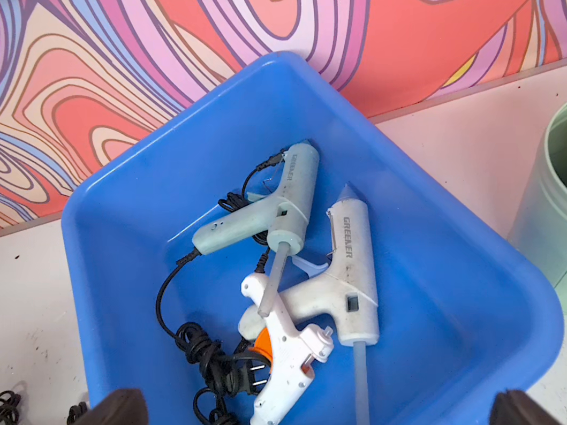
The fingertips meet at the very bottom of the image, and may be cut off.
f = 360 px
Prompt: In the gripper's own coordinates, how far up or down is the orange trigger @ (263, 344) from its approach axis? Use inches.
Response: down by 7 in

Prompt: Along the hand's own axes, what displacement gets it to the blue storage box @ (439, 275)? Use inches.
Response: right by 4 in, down by 5 in, forward by 8 in

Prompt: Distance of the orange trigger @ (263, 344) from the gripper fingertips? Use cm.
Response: around 27 cm

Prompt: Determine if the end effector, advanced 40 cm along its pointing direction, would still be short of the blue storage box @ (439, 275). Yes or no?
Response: no

